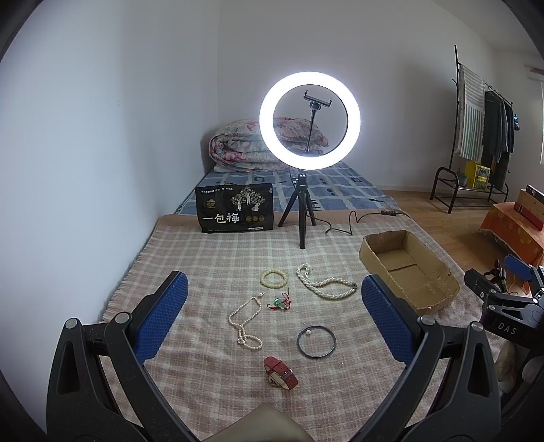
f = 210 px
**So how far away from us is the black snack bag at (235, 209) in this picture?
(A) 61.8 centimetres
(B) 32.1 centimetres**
A

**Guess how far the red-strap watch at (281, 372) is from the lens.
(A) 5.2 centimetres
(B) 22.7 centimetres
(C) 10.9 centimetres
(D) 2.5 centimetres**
B

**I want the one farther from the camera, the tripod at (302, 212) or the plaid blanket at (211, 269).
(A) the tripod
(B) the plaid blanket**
A

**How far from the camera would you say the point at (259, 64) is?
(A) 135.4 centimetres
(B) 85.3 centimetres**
A

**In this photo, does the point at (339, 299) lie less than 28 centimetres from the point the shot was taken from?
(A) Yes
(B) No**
B

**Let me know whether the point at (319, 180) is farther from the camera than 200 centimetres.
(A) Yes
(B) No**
B

